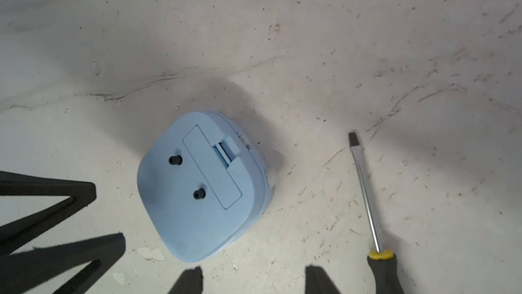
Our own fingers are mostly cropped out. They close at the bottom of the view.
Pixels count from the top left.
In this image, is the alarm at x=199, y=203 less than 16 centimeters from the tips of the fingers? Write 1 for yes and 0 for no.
1
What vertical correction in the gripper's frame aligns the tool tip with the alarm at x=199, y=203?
down: 3.9 centimeters
